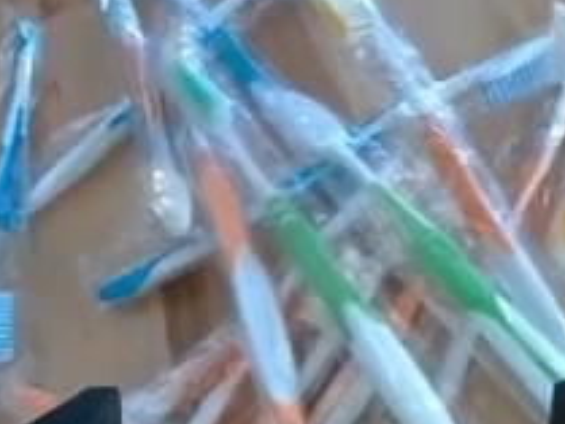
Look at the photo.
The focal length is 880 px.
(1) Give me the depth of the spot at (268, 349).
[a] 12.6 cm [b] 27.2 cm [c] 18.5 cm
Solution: [b] 27.2 cm
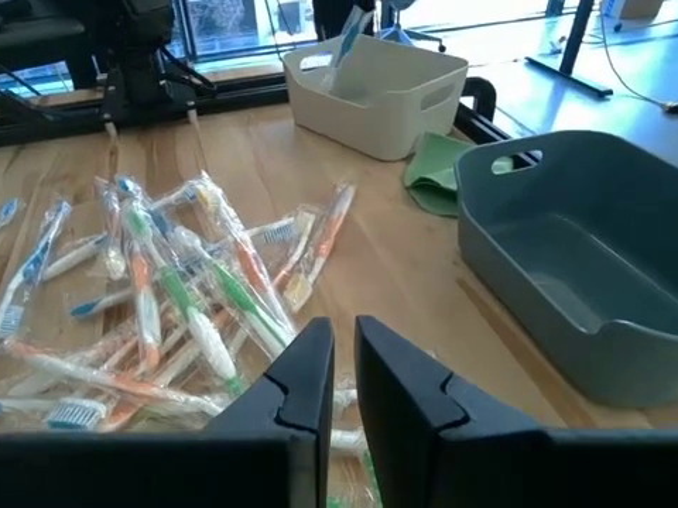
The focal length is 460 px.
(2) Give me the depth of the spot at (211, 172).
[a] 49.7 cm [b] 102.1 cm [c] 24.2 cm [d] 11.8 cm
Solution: [a] 49.7 cm
